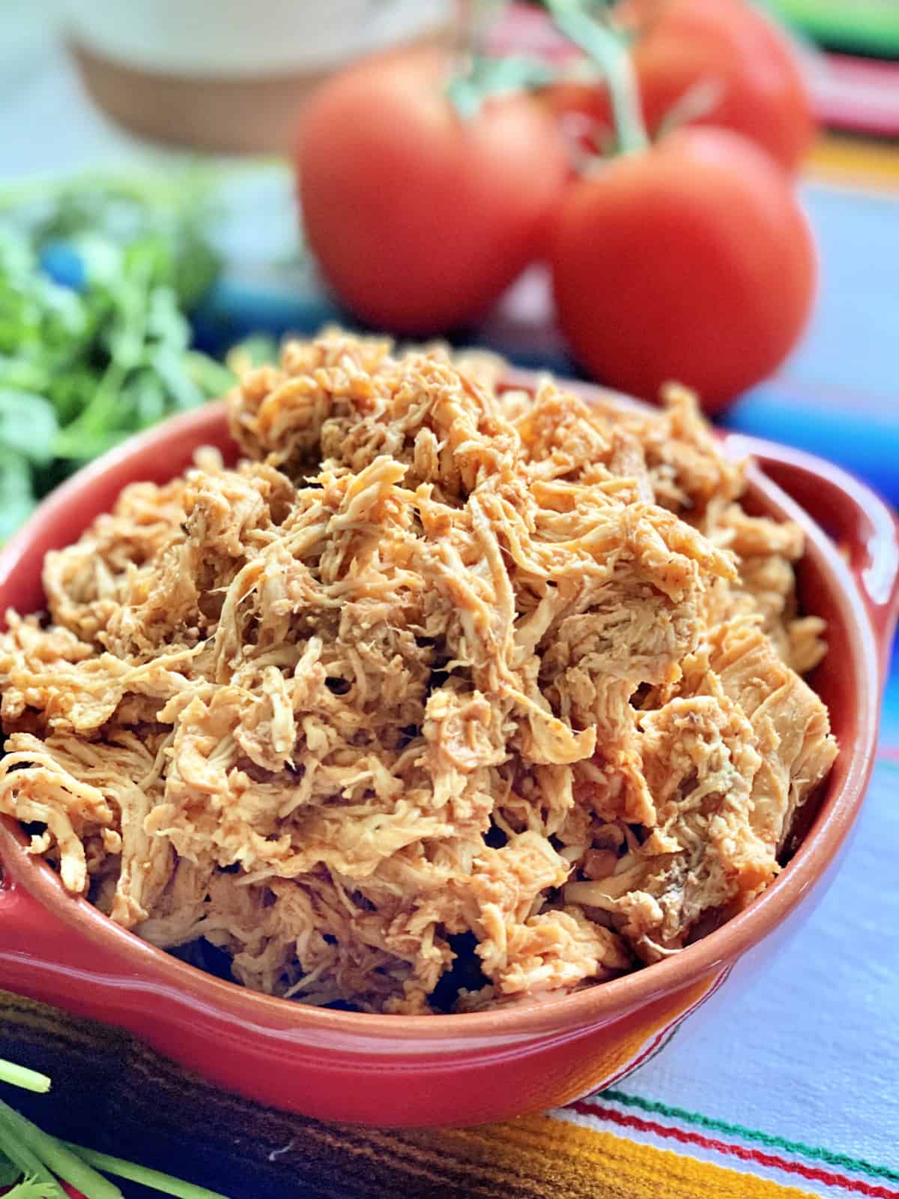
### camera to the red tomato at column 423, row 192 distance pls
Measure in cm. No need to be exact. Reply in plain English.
From the look of it, the red tomato at column 423, row 192 is 48 centimetres from the camera.

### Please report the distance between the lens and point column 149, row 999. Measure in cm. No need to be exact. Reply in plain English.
In this image, the depth of point column 149, row 999 is roughly 31 centimetres.

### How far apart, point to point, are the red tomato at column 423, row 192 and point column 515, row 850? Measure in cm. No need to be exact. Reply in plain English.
The Euclidean distance from the red tomato at column 423, row 192 to point column 515, row 850 measures 22 centimetres.

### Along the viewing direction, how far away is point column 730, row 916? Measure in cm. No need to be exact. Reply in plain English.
In camera coordinates, point column 730, row 916 has a depth of 32 centimetres.

